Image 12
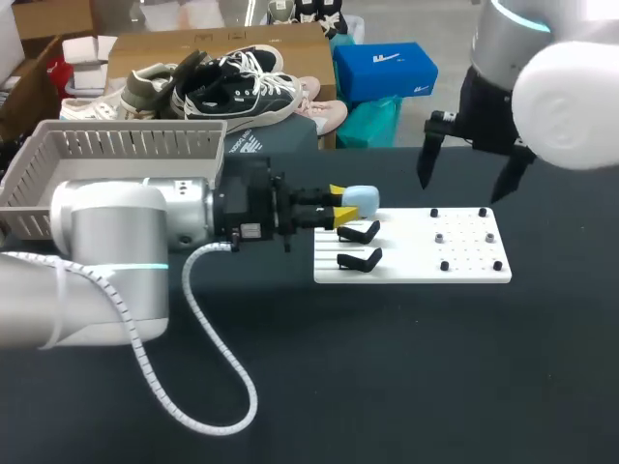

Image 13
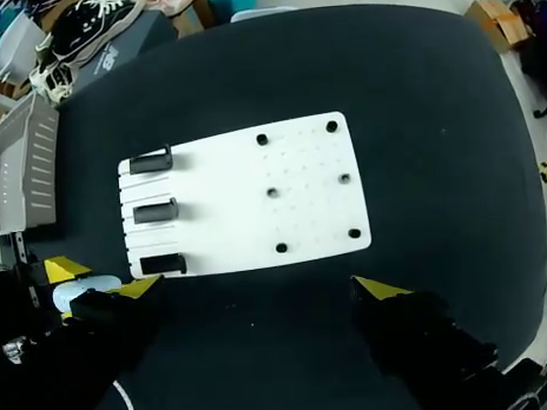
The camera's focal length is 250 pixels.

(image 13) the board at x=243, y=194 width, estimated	16 cm
